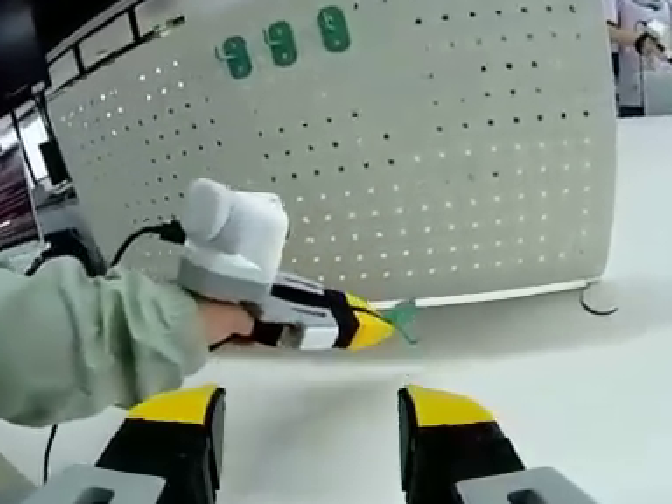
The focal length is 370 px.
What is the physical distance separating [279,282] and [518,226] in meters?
0.253

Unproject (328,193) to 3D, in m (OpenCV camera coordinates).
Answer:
(-0.008, -0.061, 0.385)

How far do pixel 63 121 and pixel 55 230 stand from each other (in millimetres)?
2652

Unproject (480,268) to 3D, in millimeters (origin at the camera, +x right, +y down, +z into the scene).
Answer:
(162, 21, 394)

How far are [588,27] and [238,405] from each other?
0.510 meters

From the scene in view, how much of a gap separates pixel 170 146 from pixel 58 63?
5.123 meters

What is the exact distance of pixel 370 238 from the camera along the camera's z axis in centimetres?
40.3

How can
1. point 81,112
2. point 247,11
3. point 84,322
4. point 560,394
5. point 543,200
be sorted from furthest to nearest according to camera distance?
point 81,112 → point 543,200 → point 247,11 → point 560,394 → point 84,322

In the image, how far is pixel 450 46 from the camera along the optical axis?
0.287 m

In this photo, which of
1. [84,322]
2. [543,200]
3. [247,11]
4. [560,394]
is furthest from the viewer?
[543,200]

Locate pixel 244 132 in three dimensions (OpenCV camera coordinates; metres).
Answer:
(-0.096, -0.126, 0.367)

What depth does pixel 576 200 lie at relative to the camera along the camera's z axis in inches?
12.98

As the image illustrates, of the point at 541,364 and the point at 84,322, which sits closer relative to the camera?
the point at 84,322

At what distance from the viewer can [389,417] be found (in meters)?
0.307

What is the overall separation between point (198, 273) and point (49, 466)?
33.2 cm

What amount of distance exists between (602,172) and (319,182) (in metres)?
0.307

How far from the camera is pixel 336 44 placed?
30.3 cm

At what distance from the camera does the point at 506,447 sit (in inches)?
2.76

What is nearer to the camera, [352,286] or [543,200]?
[543,200]

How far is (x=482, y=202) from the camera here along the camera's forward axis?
355 mm

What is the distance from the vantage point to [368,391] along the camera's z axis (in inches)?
13.35

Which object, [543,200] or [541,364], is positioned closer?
[541,364]

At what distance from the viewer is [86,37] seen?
315.7 cm
